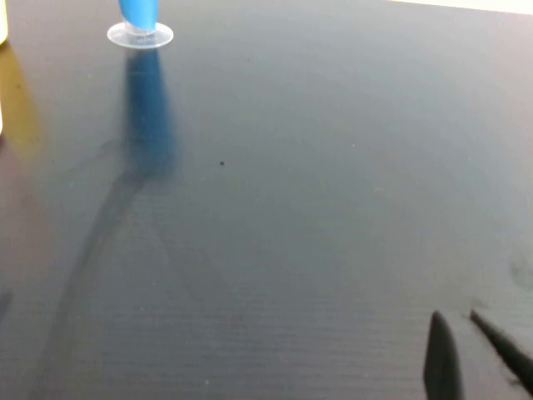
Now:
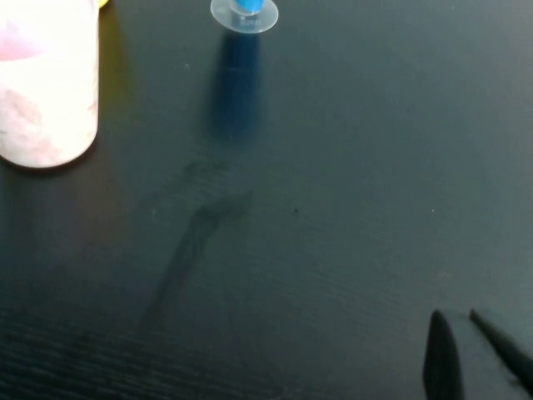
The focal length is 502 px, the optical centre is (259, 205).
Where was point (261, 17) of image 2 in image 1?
[157, 35]
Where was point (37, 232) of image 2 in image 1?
out of view
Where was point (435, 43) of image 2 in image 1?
[321, 37]
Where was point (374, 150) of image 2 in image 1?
[285, 112]
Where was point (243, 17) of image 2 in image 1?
[140, 37]
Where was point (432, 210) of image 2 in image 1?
[351, 146]
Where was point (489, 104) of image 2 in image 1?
[381, 69]
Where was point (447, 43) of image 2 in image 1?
[332, 35]
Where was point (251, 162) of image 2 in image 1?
[168, 135]
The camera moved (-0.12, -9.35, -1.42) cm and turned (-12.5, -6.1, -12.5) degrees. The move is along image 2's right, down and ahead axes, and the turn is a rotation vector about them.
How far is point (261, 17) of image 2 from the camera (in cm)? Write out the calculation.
Same point in image 1: (157, 35)
Lens distortion: small
Without the rotation = (157, 35) rotated by (12.5, 6.1, 12.5) degrees = (259, -110)
Shift in y = -110 - 17 = -127 px
Pixels from centre = -110 - 205 = -315 px
Depth = (focal length * move down - pixels from centre * move ahead) / shift = (502 * (-9.35) - (-315) * (-1.42)) / (-127) = (-4693.7 - 447.3) / (-127) = -5141 / (-127) = 40.5 cm
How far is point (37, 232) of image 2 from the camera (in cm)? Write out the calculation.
Same point in image 1: out of view, so can't triangulate
Depth ≈ 26.5 cm
